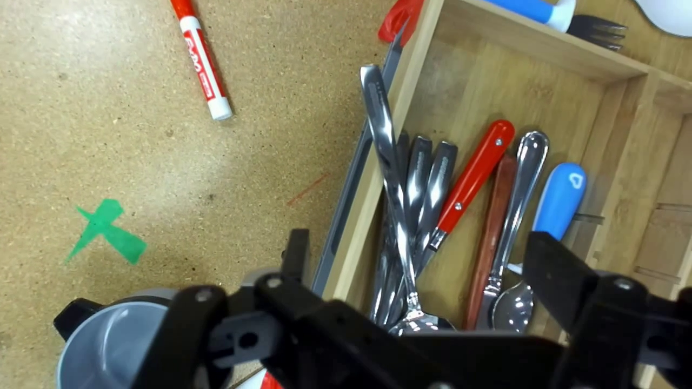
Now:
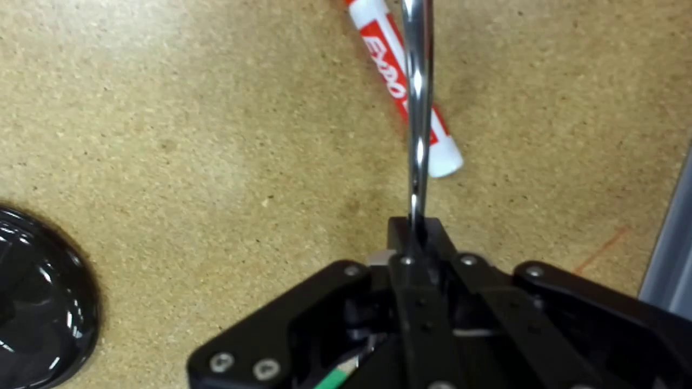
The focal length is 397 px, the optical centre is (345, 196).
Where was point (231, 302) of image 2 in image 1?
[79, 181]
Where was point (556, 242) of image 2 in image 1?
[287, 176]
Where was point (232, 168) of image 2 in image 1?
[99, 96]
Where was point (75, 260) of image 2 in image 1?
out of view
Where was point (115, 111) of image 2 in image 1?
[35, 51]
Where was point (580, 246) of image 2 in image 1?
[301, 181]
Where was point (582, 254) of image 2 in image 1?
[302, 186]
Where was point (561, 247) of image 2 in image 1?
[290, 180]
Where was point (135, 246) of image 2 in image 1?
[25, 132]
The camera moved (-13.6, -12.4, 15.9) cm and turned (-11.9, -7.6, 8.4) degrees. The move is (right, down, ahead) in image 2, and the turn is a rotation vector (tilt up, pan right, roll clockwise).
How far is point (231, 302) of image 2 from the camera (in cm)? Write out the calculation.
In image 1: (79, 181)
Lens distortion: small
Corrected for the turn = (79, 181) rotated by (11.9, 7.6, -8.4) degrees = (140, 135)
Disparity in y = 135 - 302 = -167 px
Pixels from centre = 135 - 196 = -61 px
Depth = (focal length * move down - pixels from centre * move ahead) / disparity = (397 * (-12.4) - (-61) * 15.9) / (-167) = (-4922.8 - (-969.9)) / (-167) = -3952.9 / (-167) = 23.7 cm
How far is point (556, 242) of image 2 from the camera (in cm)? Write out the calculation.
In image 1: (287, 176)
Lens distortion: small
Corrected for the turn = (287, 176) rotated by (11.9, 7.6, -8.4) degrees = (331, 97)
Disparity in x = 331 - 556 = -225 px
Pixels from centre = 331 - 345 = -14 px
Depth = (focal length * move right - pixels from centre * move ahead) / disparity = (397 * (-13.6) - (-14) * 15.9) / (-225) = (-5399.2 - (-222.6)) / (-225) = -5176.6 / (-225) = 23.0 cm
